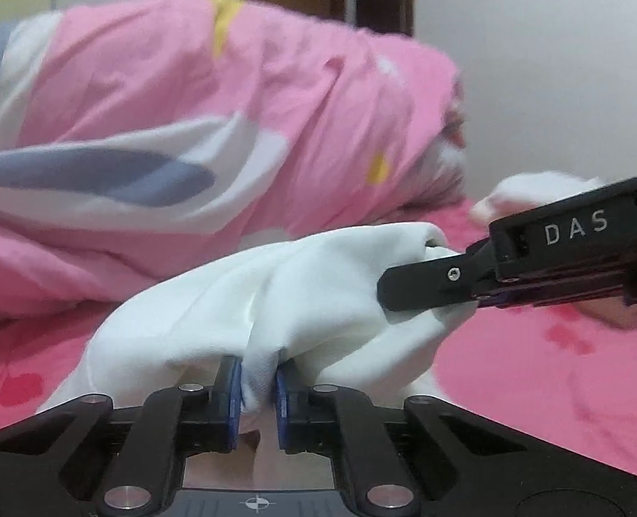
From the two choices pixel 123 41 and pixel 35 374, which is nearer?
pixel 35 374

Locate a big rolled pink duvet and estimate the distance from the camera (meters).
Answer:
(115, 153), 0.380 meters

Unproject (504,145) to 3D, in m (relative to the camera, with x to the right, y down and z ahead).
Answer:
(0.766, -0.456, 1.676)

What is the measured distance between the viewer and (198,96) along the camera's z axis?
0.457 metres

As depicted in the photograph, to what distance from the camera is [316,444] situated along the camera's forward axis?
0.099m

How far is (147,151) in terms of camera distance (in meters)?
0.400

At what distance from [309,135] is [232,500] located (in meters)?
0.508

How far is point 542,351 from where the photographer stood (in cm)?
42.9

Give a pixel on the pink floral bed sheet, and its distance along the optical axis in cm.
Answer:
[555, 367], 40.2 cm

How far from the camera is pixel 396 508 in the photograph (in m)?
0.061

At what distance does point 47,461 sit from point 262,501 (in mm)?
39

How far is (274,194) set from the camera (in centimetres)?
51.4

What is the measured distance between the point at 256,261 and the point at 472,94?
1868mm

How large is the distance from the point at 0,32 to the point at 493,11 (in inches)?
68.62

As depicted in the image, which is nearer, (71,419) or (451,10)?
(71,419)

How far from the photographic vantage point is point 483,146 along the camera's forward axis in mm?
1773

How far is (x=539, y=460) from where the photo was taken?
0.232ft

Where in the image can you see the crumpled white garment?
[317, 301]

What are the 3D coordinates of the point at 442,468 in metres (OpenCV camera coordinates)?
(0.024, 0.039, 0.075)

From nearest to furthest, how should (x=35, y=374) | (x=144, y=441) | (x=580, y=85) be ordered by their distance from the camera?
(x=144, y=441)
(x=35, y=374)
(x=580, y=85)
